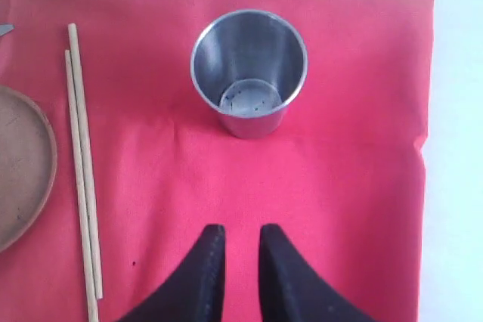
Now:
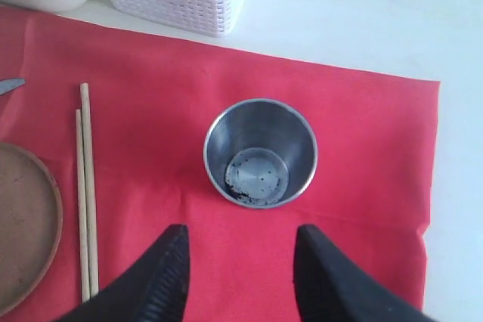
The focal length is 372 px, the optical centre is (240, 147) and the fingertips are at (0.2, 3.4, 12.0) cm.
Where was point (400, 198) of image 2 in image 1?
[396, 114]
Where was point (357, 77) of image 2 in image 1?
out of view
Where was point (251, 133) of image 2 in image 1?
[242, 60]
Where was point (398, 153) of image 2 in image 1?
[393, 70]
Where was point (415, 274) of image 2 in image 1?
[413, 189]
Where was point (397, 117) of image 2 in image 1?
[391, 34]
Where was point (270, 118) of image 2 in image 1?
[258, 35]
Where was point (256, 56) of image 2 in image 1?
out of view
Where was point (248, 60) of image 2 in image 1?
out of view
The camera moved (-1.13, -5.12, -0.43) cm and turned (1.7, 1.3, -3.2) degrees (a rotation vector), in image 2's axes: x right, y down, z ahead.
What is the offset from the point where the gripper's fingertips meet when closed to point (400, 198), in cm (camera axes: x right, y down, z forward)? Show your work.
In image 1: (396, 114)
Lens distortion: small
With the camera's turn undone = (396, 114) rotated by (-1.7, -1.3, 3.2) degrees = (387, 134)
Disparity in y = 134 - 198 = -64 px
Pixels from centre = 134 - 147 = -13 px
Depth = (focal length * move down - pixels from centre * move ahead) / disparity = (372 * (-5.12) - (-13) * (-0.43)) / (-64) = (-1904.64 - 5.59) / (-64) = -1910.23 / (-64) = 29.8 cm
Right of the camera = (x - centre x) * depth / focal length = (400 - 240) * 29.8 / 372 = 12.8 cm
Down from the camera = (y - centre y) * depth / focal length = (198 - 147) * 29.8 / 372 = 4.1 cm
Offset = (right, down, depth) - fingertips = (12.8, 4.1, 29.8) - (0.2, 3.4, 12.0) = (12.6, 0.7, 17.8) cm
Between the fingers? no
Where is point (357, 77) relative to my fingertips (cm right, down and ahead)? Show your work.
In image 1: out of view, so can't triangulate
Depth by eye ~ 33.4 cm
Right of the camera = (x - centre x) * depth / focal length = (357 - 240) * 33.4 / 372 = 10.5 cm
Down from the camera = (y - centre y) * depth / focal length = (77 - 147) * 33.4 / 372 = -6.3 cm
Offset = (right, down, depth) - fingertips = (10.5, -6.3, 33.4) - (0.2, 3.4, 12.0) = (10.3, -9.7, 21.4) cm
Between the fingers? no
